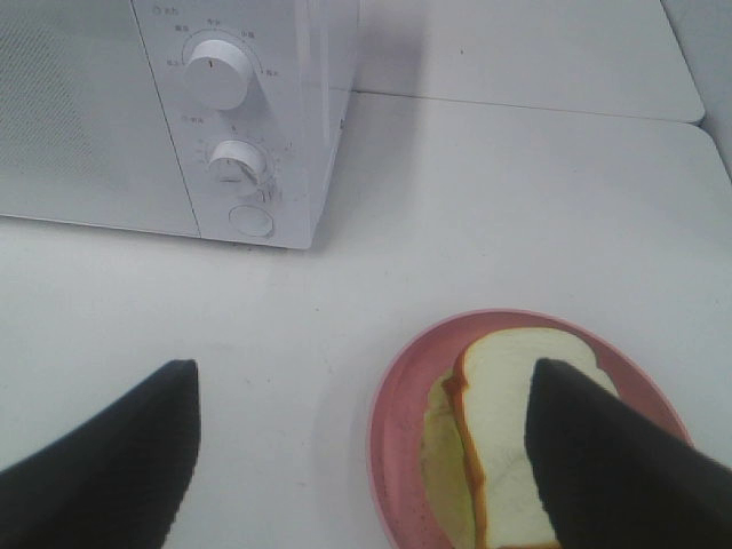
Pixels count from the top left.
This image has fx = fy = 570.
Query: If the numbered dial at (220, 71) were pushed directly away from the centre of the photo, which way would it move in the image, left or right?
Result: left
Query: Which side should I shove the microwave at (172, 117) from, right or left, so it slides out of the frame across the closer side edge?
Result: right
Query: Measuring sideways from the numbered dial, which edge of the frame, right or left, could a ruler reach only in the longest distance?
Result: right
